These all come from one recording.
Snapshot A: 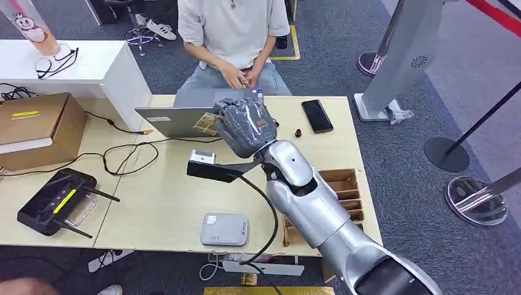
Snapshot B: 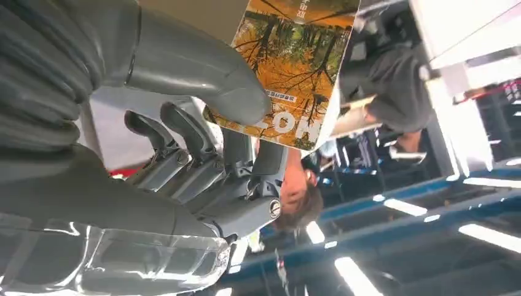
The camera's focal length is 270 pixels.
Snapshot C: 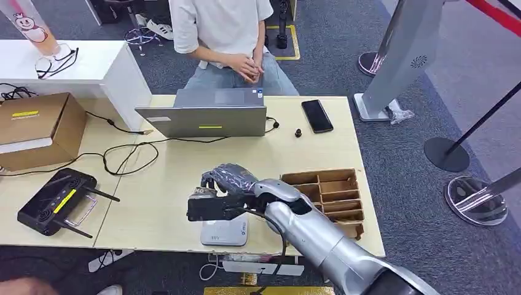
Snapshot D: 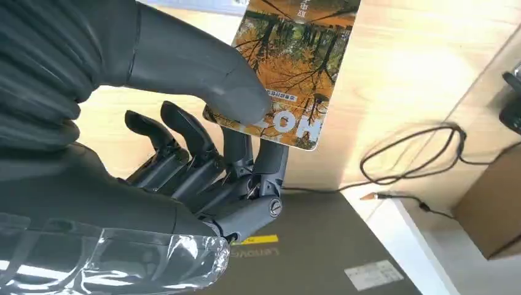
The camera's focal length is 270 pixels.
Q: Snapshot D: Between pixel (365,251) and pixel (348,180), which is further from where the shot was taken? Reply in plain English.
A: Pixel (348,180) is further.
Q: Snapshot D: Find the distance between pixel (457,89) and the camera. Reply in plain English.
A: The camera is 36 centimeters from pixel (457,89).
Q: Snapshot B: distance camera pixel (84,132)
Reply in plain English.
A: It's roughly 192 centimeters from the lens.
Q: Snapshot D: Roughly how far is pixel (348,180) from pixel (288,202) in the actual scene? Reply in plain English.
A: I get 12 centimeters.
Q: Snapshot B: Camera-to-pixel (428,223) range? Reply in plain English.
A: That's 377 centimeters.
